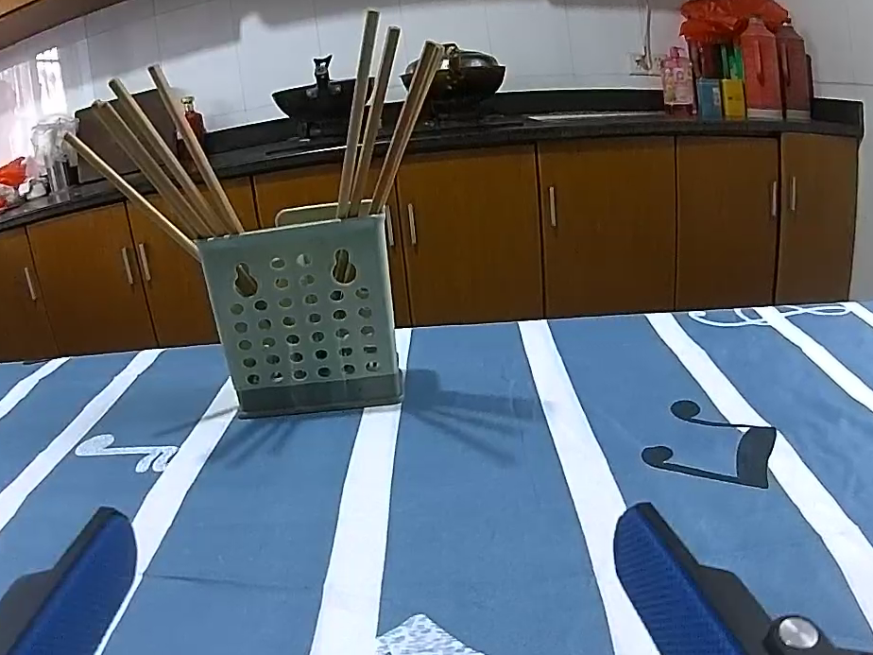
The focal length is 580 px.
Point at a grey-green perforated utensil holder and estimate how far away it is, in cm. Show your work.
Location: (302, 301)
Edge pixels: (215, 320), (391, 300)
Size in pixels = sqrt((391 - 215)^2 + (320 - 300)^2) = 177 px
Actual size ≈ 12.7 cm
Depth = focal length * actual size / size in pixels = 580 * 12.7 / 177 = 41.6 cm
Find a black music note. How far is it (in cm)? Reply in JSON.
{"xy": [754, 446], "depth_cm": 31.4}
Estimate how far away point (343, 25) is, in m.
1.794
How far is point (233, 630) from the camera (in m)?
0.244
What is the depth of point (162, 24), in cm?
178.9
